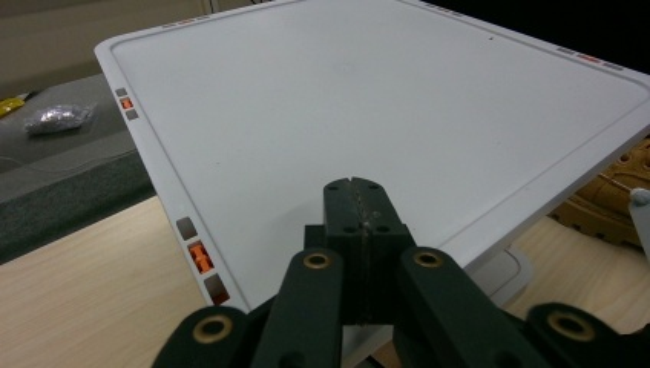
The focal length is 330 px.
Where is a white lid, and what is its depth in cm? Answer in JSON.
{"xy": [368, 115], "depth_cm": 16.3}
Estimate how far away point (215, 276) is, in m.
0.096
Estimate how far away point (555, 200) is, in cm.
10.4
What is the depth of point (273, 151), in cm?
14.5
